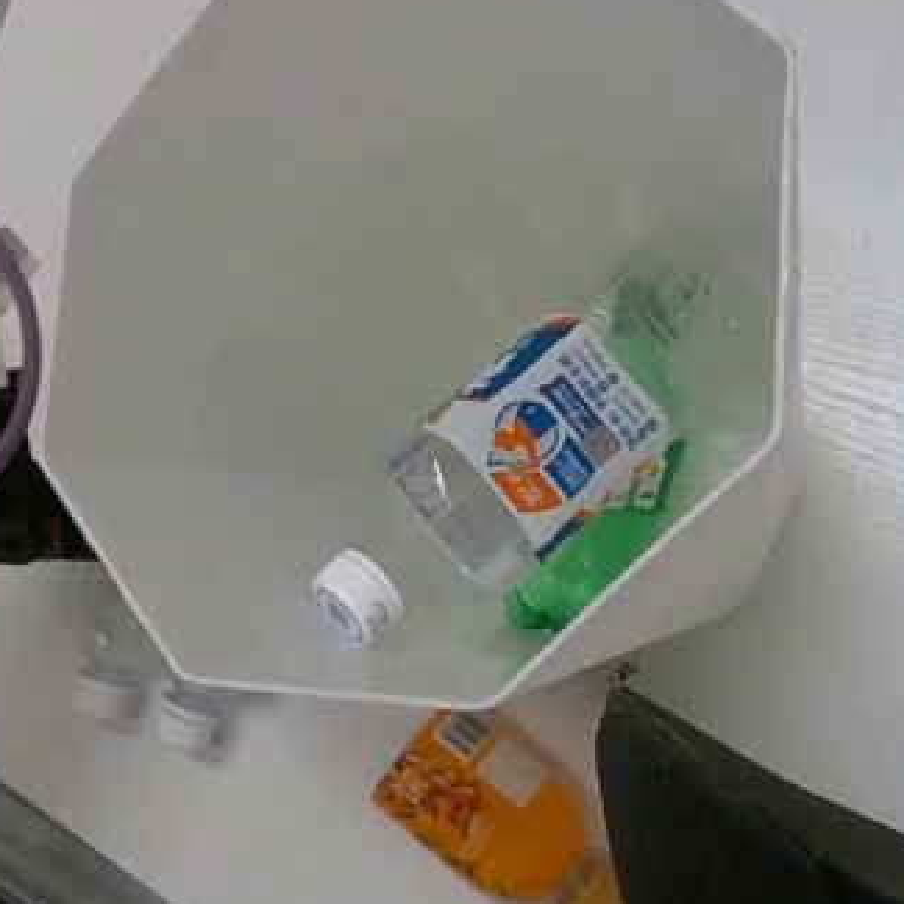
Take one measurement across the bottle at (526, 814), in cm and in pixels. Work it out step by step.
Real size ≈ 6.6 cm
Opposite edges: (470, 880), (564, 770)
Size in the image = sqrt((564 - 470)^2 + (880 - 770)^2) = 145 px
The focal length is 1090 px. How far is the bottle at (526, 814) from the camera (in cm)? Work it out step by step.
Distance = focal length * real size / size in the image = 1090 * 6.6 / 145 = 49.6 cm
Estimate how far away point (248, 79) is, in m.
0.329
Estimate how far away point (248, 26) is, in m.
0.316
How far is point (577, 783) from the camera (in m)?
0.521
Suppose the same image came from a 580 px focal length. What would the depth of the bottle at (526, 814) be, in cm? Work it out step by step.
Distance = focal length * real size / size in the image = 580 * 6.6 / 145 = 26.4 cm
